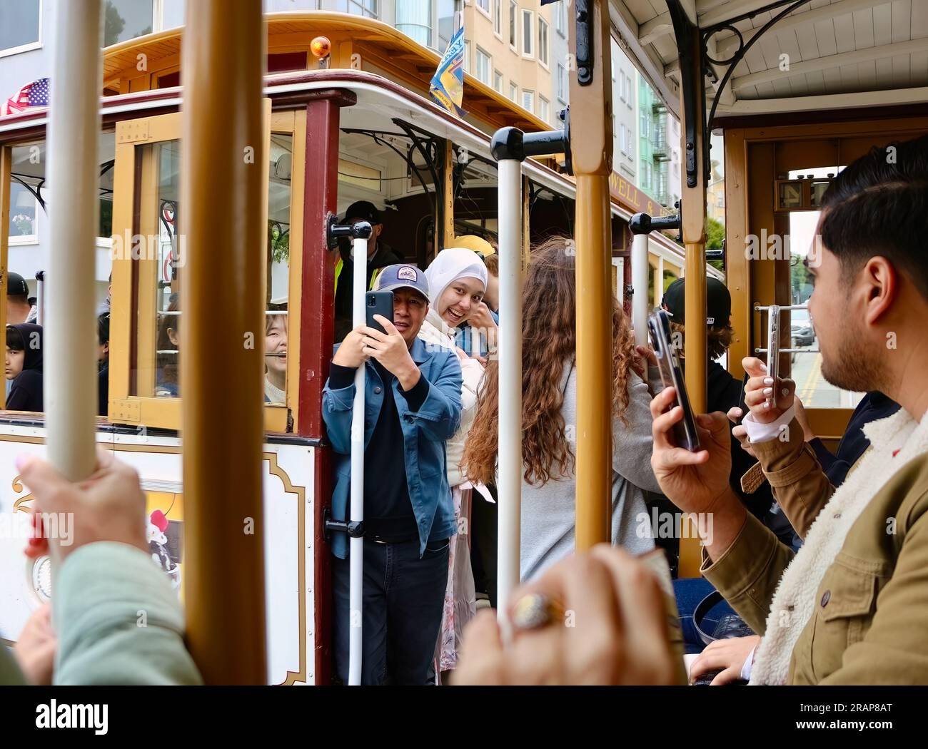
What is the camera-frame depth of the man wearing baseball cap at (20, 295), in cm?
421.5
